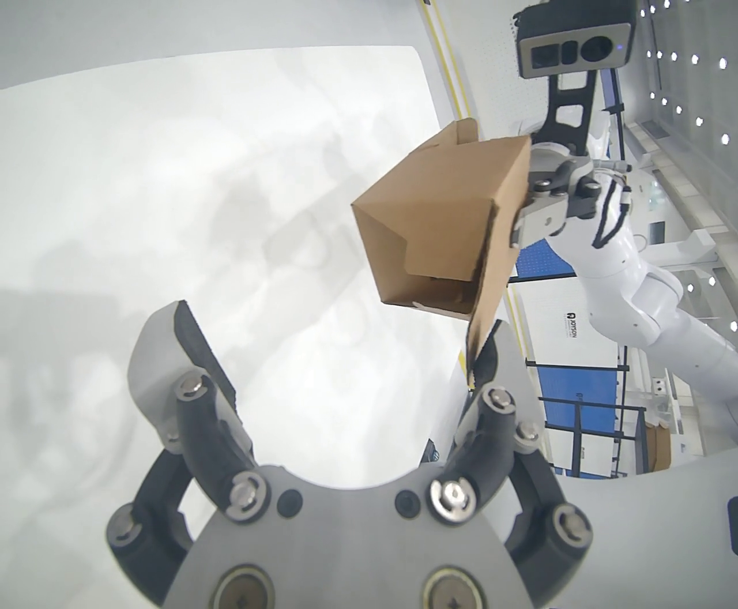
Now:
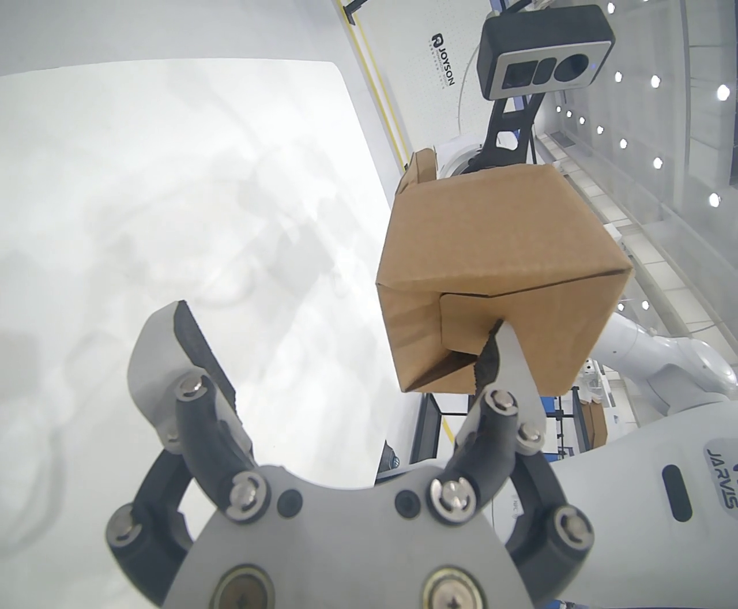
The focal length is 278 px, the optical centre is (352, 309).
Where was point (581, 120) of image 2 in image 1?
[678, 109]
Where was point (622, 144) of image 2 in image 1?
[724, 139]
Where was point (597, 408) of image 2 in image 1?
[664, 433]
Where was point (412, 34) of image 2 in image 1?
[491, 12]
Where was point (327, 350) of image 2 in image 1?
[386, 334]
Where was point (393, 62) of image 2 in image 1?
[469, 42]
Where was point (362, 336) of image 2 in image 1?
[420, 325]
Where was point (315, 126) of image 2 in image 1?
[391, 112]
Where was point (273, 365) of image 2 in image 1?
[339, 342]
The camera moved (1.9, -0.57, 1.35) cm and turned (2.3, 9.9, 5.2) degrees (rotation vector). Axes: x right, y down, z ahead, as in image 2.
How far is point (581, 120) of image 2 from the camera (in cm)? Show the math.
Same point in image 1: (678, 109)
Lens distortion: too large to triangulate
Depth by eye ≈ 517.0 cm
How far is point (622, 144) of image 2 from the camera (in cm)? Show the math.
Same point in image 1: (724, 139)
Lens distortion: too large to triangulate
Depth by eye ≈ 438.1 cm
